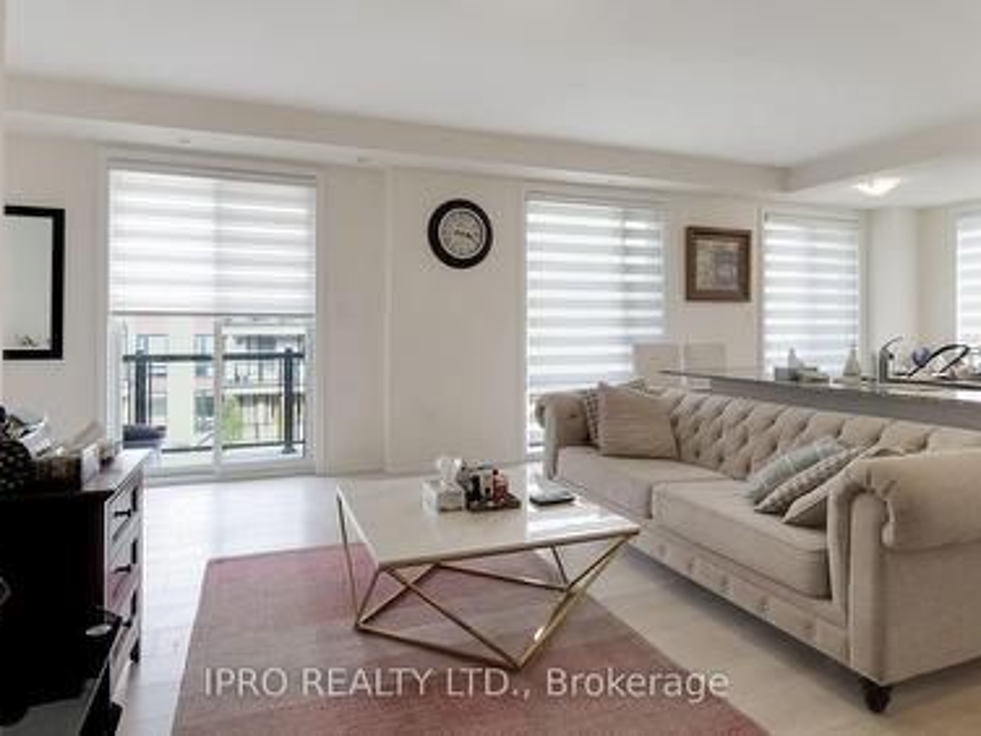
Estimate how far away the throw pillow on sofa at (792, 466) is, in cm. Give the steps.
Endpoints: (745, 496), (834, 438)
Actual size ≈ 41.0 cm
Size in the image = √((834 − 745)² + (496 − 438)²) = 106 px
Focal length ≈ 660 px
Distance from the camera = focal length × actual size / size in the image = 660 × 41.0 / 106 = 255.3 cm
